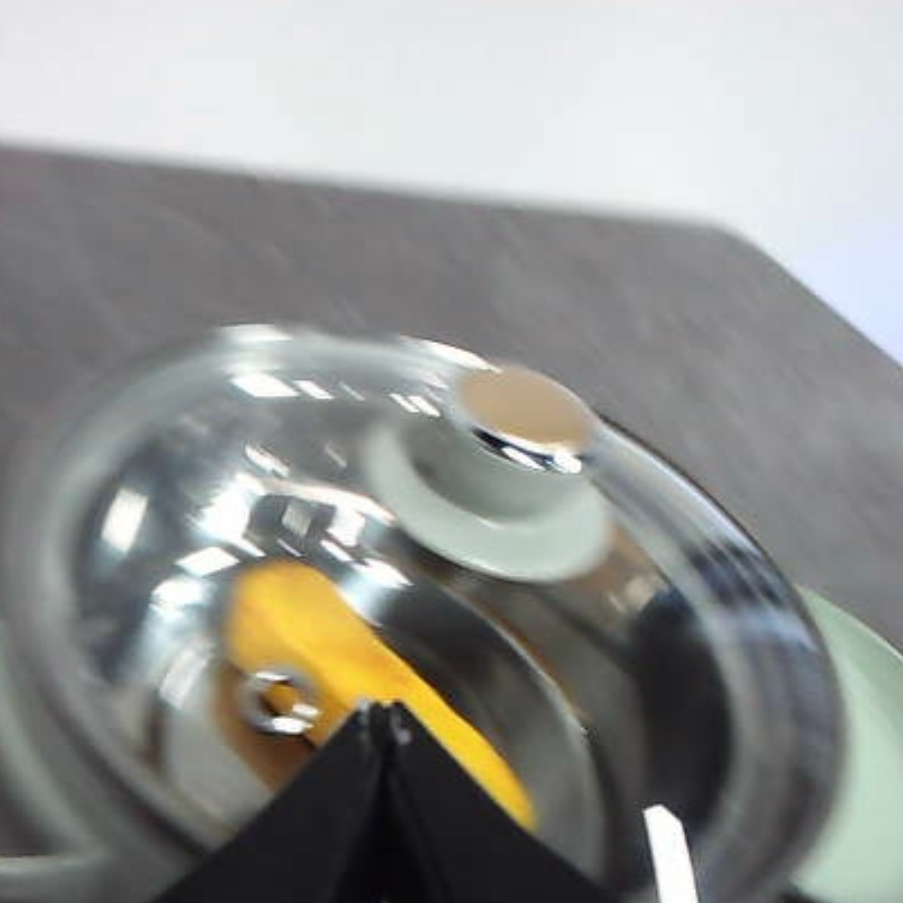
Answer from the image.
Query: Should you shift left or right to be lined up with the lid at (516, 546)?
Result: Right
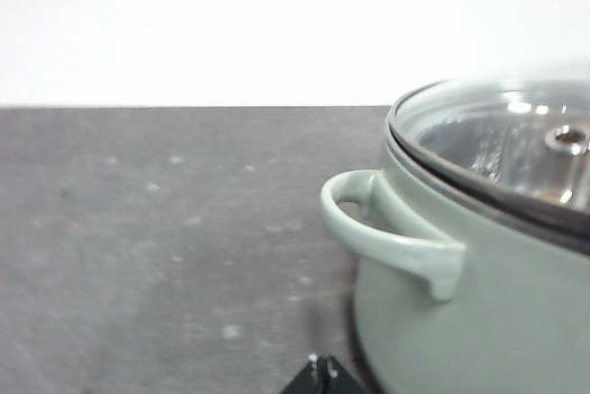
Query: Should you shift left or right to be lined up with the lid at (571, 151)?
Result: Right
